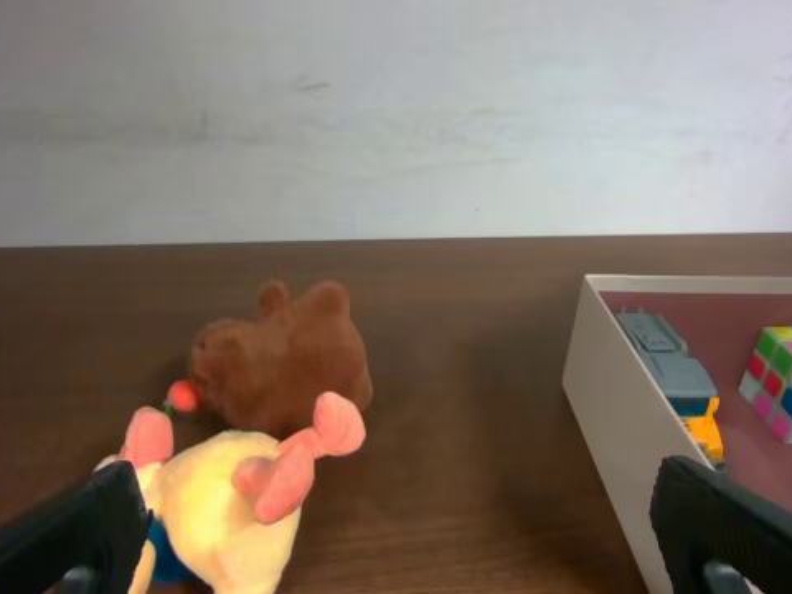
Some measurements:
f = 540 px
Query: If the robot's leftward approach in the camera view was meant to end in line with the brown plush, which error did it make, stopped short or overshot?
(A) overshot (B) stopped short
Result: B
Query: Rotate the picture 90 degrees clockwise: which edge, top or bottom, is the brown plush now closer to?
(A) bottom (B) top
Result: B
